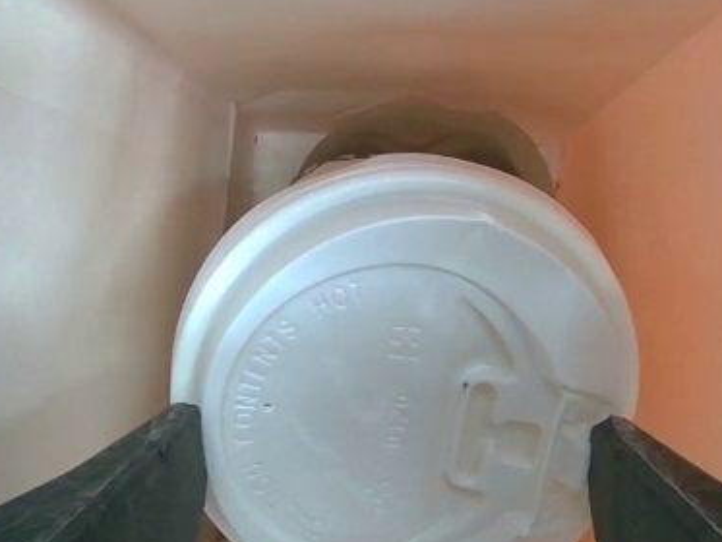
From the viewpoint of this photo, the spot at (320,258) is 136 mm away.
From where the picture was taken, the spot at (494,268) is about 135 mm away.
The spot at (281,482) appears at a camera distance of 145 mm.
Along the camera's viewing axis, the spot at (192,411) is 142 mm out.
Along the camera's viewing axis, the spot at (511,479) is 144 mm out.
Looking through the camera, the spot at (333,180) is about 139 mm away.
